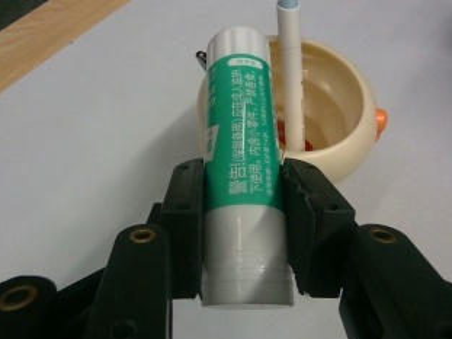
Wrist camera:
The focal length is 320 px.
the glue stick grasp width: 23 millimeters.
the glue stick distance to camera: 97 millimeters.
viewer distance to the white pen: 183 millimeters.
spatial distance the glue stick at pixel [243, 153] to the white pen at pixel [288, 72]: 107 millimeters.
